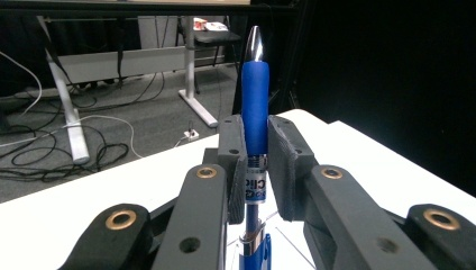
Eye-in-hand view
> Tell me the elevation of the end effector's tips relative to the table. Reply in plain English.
The fingertips are 183 millimeters off the table.
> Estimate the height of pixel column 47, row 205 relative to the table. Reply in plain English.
Measured up from the table, pixel column 47, row 205 is at 0 millimeters.
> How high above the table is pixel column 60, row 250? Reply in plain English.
Pixel column 60, row 250 is 17 millimeters above the table.
